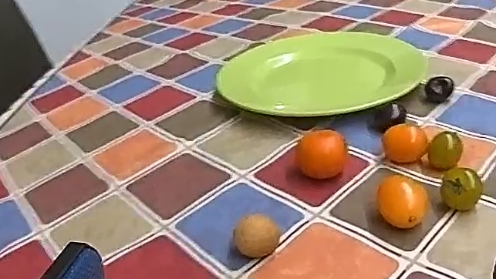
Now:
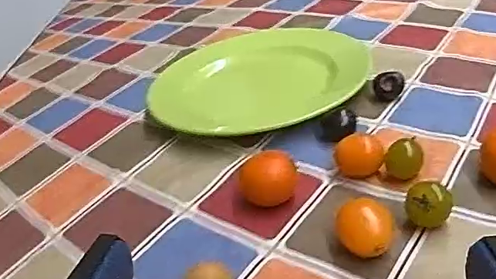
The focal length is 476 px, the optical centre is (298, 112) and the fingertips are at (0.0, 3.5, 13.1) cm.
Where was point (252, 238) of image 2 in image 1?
[300, 204]
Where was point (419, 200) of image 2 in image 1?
[452, 183]
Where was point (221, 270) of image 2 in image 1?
[269, 227]
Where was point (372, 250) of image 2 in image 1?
[406, 221]
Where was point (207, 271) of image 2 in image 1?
[257, 226]
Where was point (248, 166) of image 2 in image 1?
[303, 142]
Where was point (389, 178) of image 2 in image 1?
[429, 166]
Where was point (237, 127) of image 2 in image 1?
[297, 110]
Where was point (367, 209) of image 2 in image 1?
[405, 184]
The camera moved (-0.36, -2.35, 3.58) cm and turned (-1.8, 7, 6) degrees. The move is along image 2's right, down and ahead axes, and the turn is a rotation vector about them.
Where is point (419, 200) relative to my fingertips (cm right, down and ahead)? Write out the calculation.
Match in image 1: (452, 183)
Lens distortion: small
Corrected for the turn = (452, 183) rotated by (1.8, -7, -6) degrees = (395, 153)
Shift in y = 153 − 200 = -47 px
Pixels from centre = 153 − 112 = 41 px
Depth = (focal length × move down − pixels from centre × move ahead) ÷ shift = (476 × (-2.35) − 41 × 3.58) ÷ (-47) = (-1118.6 − 146.78) ÷ (-47) = -1265.38 ÷ (-47) = 26.9 cm
Right of the camera ≈ 7.1 cm
Down from the camera ≈ 5.2 cm
Offset = (right, down, depth) − fingertips = (7.1, 5.2, 26.9) − (0.0, 3.5, 13.1) = (7.1, 1.7, 13.8) cm
Would the fingertips close on that exact spot? no
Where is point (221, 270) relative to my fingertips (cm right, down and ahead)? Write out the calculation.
Match in image 1: (269, 227)
Lens distortion: too large to triangulate
Depth by eye ≈ 24.0 cm
Right of the camera ≈ -4.1 cm
Down from the camera ≈ 8.4 cm
Offset = (right, down, depth) − fingertips = (-4.1, 8.4, 24.0) − (0.0, 3.5, 13.1) = (-4.1, 4.9, 10.9) cm
Would the fingertips close on that exact spot? no
